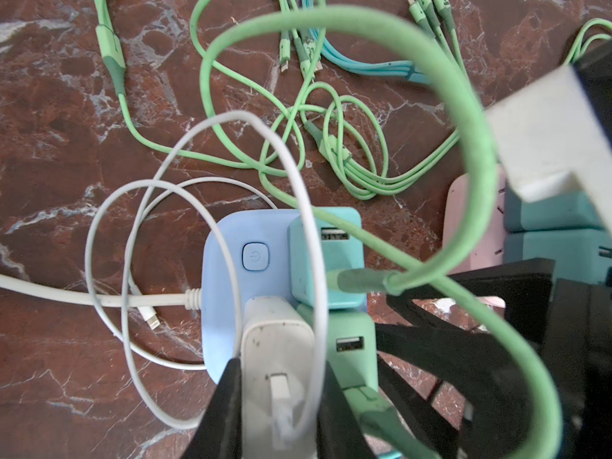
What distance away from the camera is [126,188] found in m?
0.159

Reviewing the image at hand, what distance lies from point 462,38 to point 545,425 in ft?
0.932

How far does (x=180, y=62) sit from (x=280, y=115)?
8.0 cm

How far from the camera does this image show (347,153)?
18.9cm

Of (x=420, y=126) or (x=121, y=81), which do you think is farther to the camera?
(x=420, y=126)

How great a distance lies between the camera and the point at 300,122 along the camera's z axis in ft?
0.648

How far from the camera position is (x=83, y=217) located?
152mm

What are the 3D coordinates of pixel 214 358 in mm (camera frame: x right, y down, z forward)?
(-50, 65, 136)

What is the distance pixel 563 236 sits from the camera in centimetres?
16.4

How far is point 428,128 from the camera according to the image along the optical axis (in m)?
0.227

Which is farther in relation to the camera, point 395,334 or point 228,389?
point 395,334

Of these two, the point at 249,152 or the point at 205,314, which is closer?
the point at 205,314

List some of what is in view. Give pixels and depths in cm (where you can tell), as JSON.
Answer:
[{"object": "blue power socket", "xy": [225, 278], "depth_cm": 14.1}, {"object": "green cable", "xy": [474, 159]}, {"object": "teal charger", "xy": [326, 254]}, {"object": "white charger plug", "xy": [275, 337], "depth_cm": 7.6}]

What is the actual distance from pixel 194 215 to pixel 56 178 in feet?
0.286

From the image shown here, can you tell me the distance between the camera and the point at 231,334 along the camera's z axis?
0.137 meters

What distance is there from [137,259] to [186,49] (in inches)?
5.64

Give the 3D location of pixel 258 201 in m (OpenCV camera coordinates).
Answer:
(-0.035, -0.019, 0.183)

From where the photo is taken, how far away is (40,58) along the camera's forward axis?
15.2 centimetres
